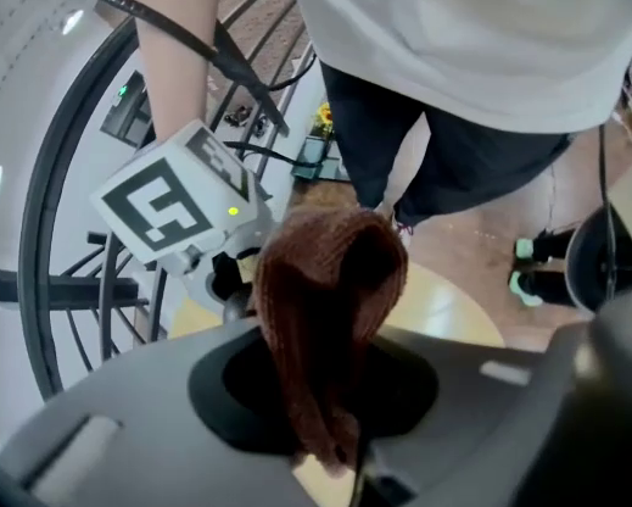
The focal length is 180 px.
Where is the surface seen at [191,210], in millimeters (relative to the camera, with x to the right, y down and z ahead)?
(-64, -21, 82)

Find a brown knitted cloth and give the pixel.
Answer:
[328, 321]

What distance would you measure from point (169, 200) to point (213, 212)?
0.077ft

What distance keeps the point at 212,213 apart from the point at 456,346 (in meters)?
0.123

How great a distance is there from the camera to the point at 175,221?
83 mm

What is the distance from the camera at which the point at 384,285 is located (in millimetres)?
67

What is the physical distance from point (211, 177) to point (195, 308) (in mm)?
200

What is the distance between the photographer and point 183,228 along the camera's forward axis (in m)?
0.087

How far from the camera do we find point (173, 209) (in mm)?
78

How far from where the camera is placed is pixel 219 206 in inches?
3.44

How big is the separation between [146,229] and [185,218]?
0.027m

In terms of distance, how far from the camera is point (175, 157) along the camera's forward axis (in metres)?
0.063

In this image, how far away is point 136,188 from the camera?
0.064 meters

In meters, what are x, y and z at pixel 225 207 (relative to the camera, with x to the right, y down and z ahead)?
(-0.048, -0.023, 0.089)

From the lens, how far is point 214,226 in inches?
3.69
